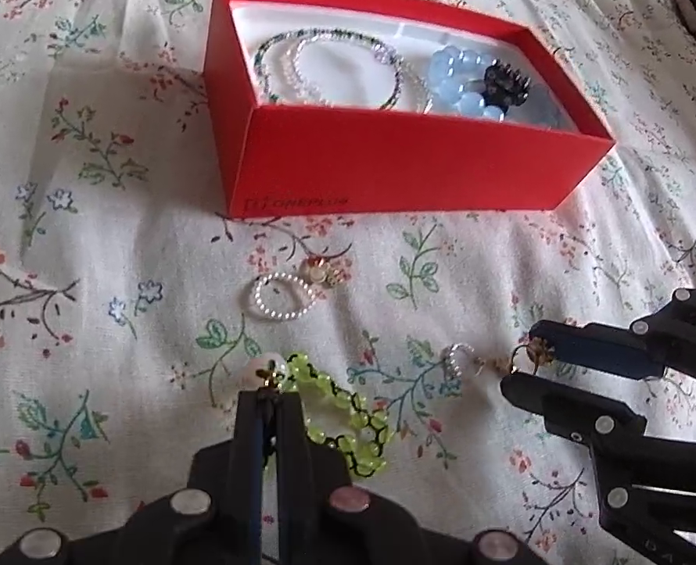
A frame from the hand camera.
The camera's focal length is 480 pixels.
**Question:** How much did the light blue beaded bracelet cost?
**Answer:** Can't tell from the photo.

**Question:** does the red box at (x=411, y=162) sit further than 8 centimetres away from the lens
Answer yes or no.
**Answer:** Yes

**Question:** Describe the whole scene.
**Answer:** An open red box with beaded bracelets inside sits on a white cloth printed with flowers and leaves. In front of it lie some small beaded pieces, including a ring of white beads and a string of lime green beads. Black gripper jaws reach in from the bottom and the right.

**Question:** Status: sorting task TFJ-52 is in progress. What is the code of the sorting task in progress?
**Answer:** The sorting task in progress is TFJ-52.

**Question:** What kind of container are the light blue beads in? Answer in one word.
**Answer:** Box

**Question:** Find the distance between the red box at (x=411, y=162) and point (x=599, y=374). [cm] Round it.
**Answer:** Roughly 13 centimetres in a straight line.

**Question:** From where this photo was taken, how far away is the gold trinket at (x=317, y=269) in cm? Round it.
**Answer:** 18 centimetres.

